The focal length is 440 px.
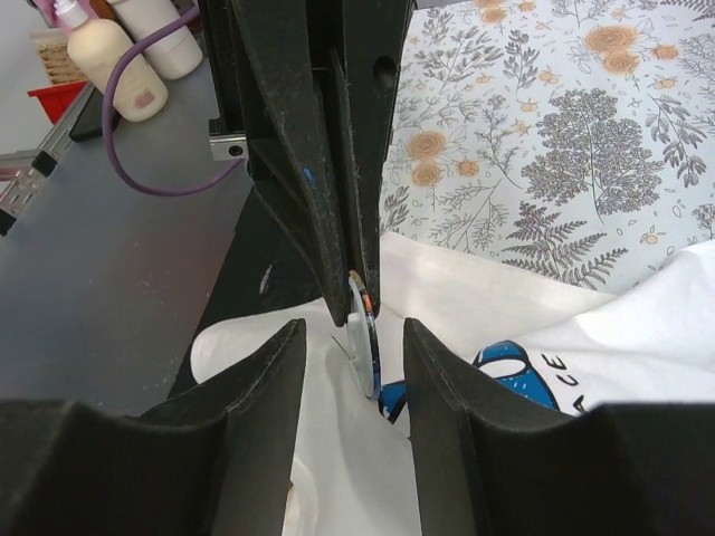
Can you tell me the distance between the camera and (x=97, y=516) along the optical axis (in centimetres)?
3.7

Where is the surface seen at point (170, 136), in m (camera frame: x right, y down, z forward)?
(-0.258, -0.187, 0.599)

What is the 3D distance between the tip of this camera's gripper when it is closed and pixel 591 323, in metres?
0.21

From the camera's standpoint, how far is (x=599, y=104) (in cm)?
40.3

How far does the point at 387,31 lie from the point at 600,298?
0.840 ft

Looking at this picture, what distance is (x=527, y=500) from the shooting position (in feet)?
0.16

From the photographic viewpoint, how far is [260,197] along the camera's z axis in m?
0.18

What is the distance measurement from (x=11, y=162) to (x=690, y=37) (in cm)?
87.0

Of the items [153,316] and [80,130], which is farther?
[80,130]

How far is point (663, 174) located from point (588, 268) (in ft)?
0.35

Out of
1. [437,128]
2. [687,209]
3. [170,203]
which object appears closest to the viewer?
[687,209]

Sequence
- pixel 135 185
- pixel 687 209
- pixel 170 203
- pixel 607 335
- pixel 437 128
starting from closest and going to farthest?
pixel 607 335
pixel 687 209
pixel 135 185
pixel 437 128
pixel 170 203

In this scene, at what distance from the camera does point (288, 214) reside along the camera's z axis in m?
0.17

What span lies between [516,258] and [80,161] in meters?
0.62

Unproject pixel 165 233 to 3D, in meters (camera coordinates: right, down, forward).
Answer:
(-0.216, -0.044, 0.491)

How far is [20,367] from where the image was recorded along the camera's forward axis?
0.45 metres

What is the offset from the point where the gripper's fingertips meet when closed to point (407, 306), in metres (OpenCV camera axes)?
(0.040, 0.007, 0.197)

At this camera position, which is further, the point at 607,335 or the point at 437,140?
the point at 437,140

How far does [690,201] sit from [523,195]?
120mm

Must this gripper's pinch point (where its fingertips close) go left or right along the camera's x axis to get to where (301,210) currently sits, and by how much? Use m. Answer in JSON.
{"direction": "left", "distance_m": 0.020}

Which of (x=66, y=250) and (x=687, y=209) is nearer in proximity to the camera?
(x=687, y=209)

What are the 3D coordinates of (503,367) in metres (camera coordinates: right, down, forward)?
(0.059, 0.038, 0.177)

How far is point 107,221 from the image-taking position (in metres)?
0.54

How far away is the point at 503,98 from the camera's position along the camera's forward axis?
0.44 m

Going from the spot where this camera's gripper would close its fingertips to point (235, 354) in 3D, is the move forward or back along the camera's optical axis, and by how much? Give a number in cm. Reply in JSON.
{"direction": "forward", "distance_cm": 12.4}

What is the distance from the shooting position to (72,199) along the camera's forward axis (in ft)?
1.93

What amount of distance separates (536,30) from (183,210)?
447 millimetres
